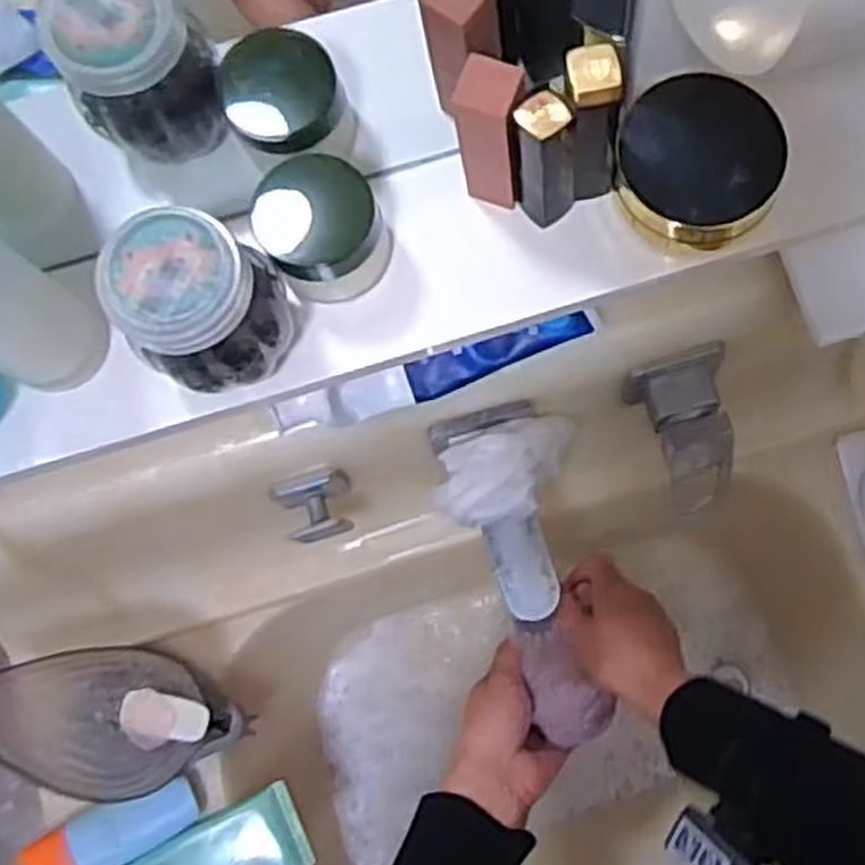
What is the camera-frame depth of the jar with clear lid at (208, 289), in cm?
36.8
